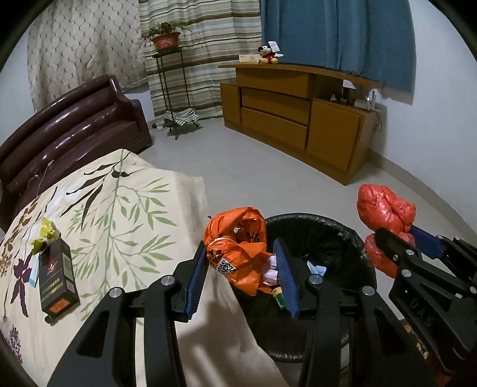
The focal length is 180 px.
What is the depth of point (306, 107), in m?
0.982
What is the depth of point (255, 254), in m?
0.097
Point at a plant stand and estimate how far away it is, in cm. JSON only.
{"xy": [173, 120], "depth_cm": 169.3}
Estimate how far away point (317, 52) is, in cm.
103.9
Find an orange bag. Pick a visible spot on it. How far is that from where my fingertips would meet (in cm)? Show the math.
Where the fingertips would meet: pixel (240, 247), depth ≈ 13.1 cm
Orange bag: pixel (234, 235), depth ≈ 11.2 cm
Ahead = object depth - fingertip depth = 11.2 - 13.1 = -1.9 cm
Right of the fingertips ≈ -0.4 cm
Down from the fingertips ≈ -1.3 cm
Distance = √(ahead² + right² + down²) = √((-1.9)² + (-0.4)² + (-1.3)²) = 2.3 cm
